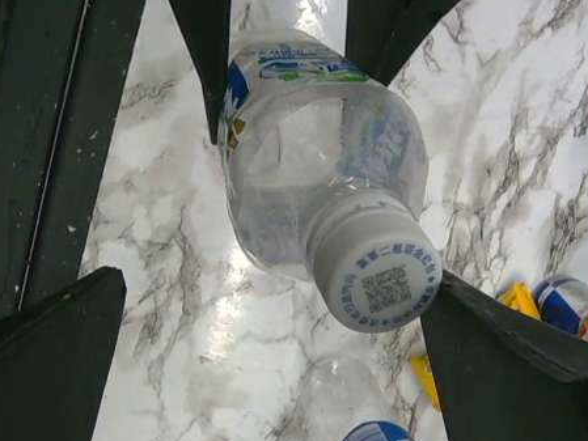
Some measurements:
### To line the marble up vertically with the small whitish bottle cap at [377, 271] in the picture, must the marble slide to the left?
yes

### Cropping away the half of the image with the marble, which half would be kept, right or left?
left

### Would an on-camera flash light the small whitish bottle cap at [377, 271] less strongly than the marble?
no

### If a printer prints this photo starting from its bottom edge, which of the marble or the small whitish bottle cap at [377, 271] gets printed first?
the small whitish bottle cap

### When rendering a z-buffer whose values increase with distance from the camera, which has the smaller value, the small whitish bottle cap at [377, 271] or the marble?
the small whitish bottle cap

